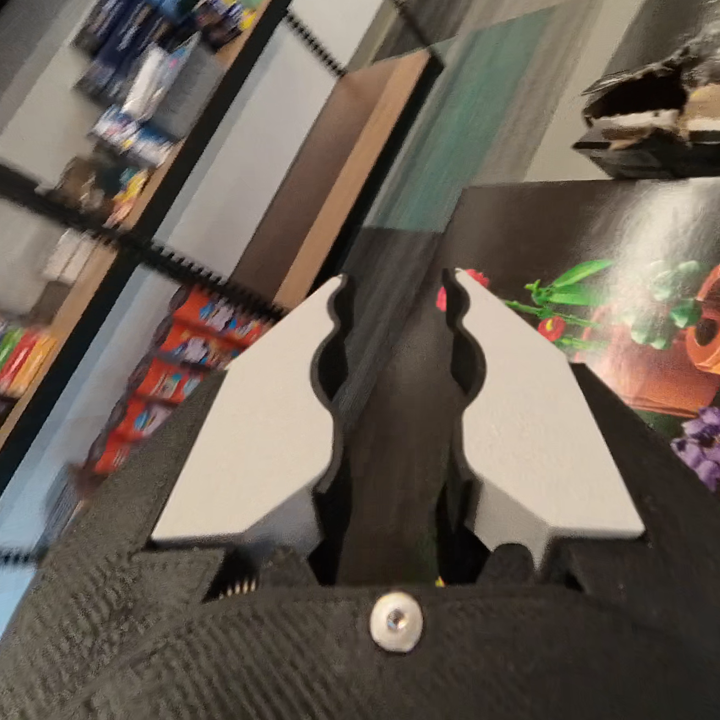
Which is more close to camera, the point at <28, 20> or the point at <411, 448>?
the point at <411, 448>

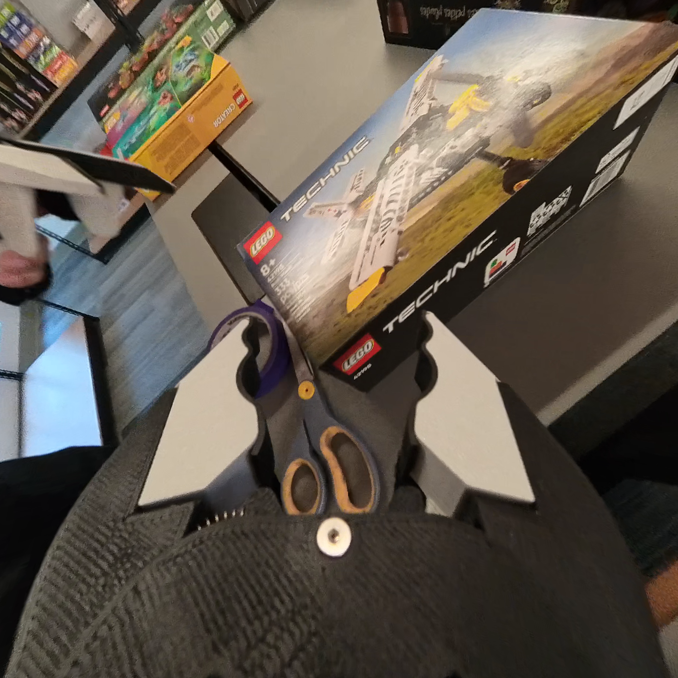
Which is more close to camera, the point at <200, 364> or the point at <34, 398>?
the point at <200, 364>

